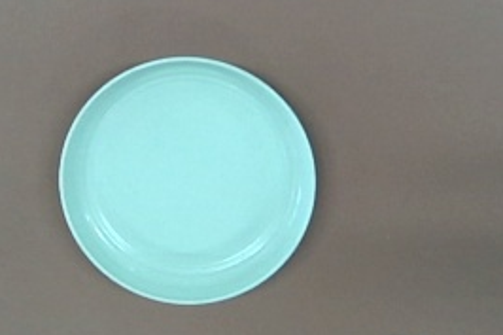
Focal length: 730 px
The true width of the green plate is 200 mm.
